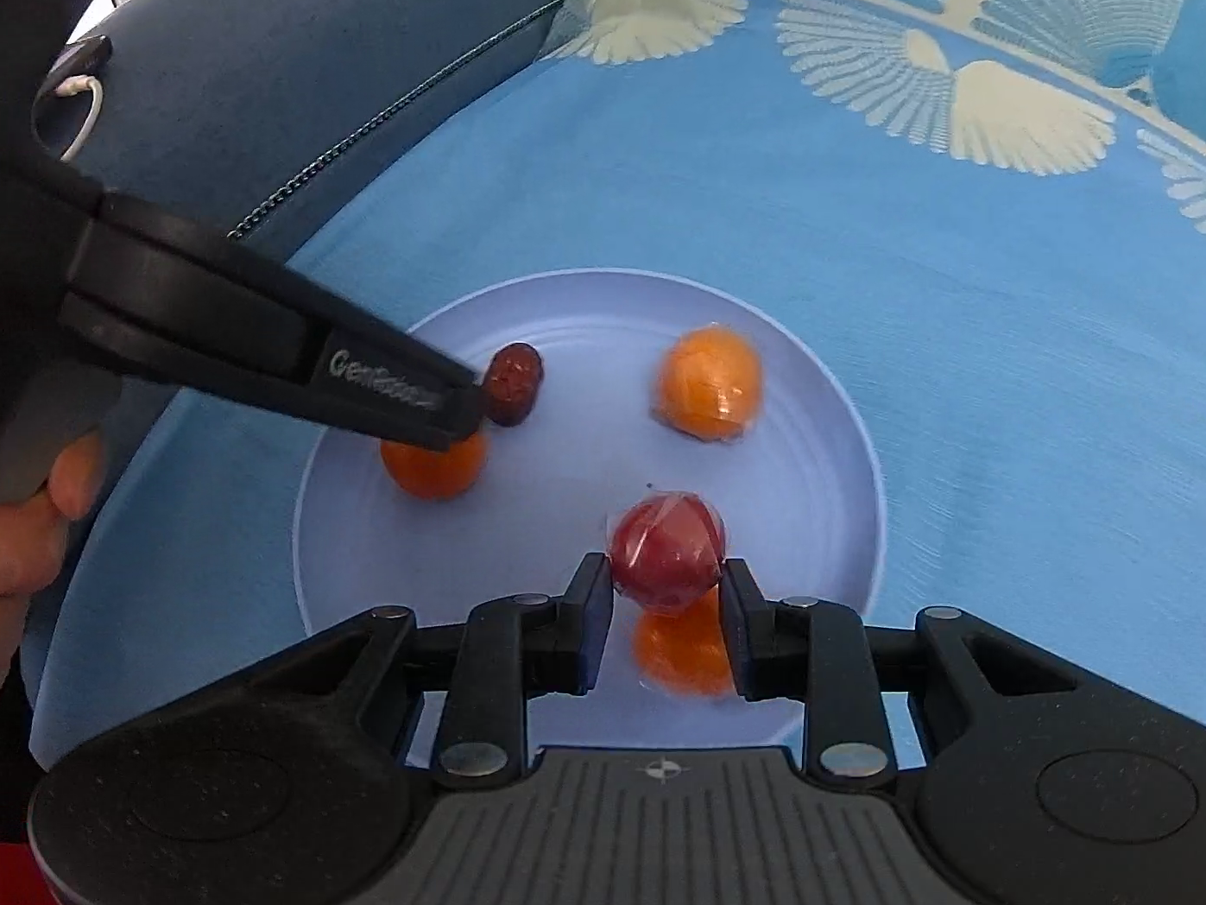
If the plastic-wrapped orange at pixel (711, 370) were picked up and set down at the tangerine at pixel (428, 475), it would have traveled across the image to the left.
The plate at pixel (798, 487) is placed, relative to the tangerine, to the right in this shot.
